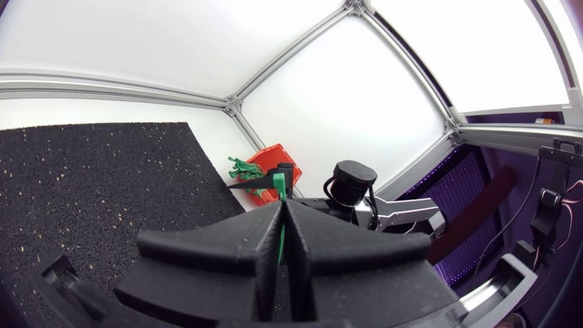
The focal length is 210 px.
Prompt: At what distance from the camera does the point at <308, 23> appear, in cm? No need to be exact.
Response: 74 cm

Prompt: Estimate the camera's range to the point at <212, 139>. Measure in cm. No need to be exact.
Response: 65 cm

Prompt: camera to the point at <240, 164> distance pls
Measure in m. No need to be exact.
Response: 0.52 m

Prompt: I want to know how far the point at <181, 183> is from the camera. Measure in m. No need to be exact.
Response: 0.40 m

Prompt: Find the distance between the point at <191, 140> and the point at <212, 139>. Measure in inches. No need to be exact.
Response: 5 in

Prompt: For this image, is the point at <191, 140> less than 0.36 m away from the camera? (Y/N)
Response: N

